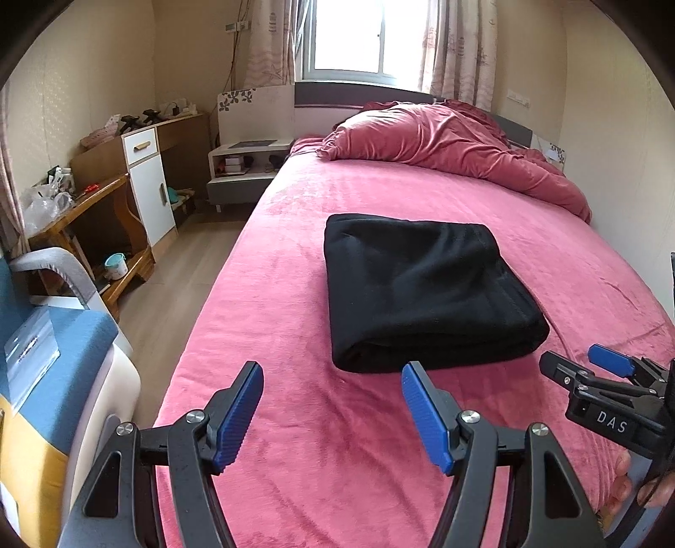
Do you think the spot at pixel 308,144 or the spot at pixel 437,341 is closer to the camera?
spot at pixel 437,341
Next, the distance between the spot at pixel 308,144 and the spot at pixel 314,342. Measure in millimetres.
1352
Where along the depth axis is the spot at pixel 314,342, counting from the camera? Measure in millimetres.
317
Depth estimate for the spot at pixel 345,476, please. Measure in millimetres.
209
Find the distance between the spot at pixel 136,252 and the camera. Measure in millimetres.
1096
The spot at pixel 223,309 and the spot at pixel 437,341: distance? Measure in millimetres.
284
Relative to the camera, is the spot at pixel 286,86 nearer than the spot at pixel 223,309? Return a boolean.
false
